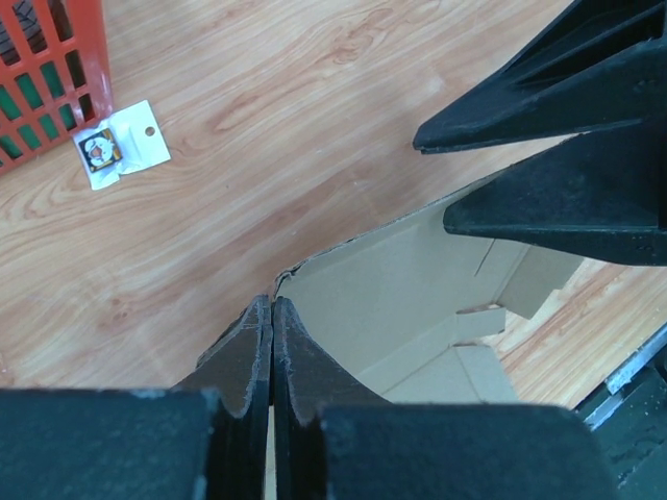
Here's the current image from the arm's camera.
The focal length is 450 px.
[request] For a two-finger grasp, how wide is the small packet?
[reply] Best guess: 63 mm.
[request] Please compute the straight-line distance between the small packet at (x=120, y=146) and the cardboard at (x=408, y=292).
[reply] 246 mm or so.
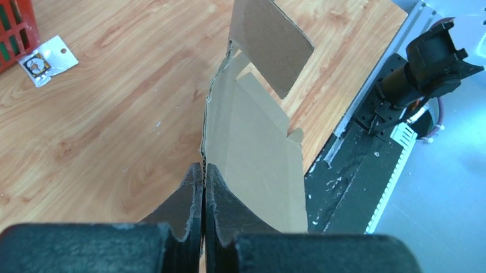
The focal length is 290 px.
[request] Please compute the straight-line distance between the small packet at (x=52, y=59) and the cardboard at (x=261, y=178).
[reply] 327 mm or so.
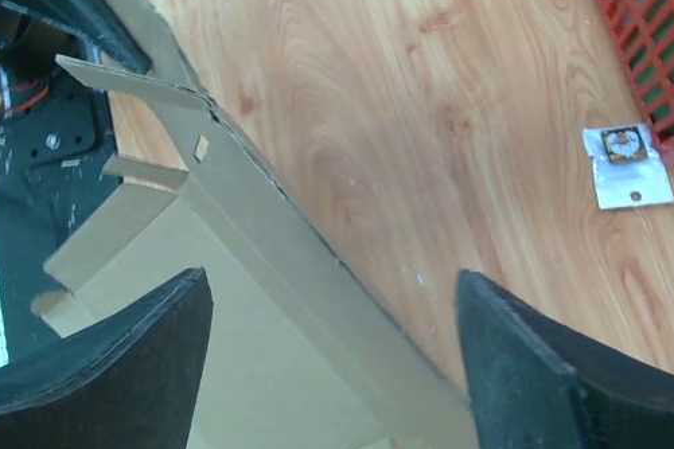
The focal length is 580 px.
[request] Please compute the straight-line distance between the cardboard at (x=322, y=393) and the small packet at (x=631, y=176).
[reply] 273 mm or so.
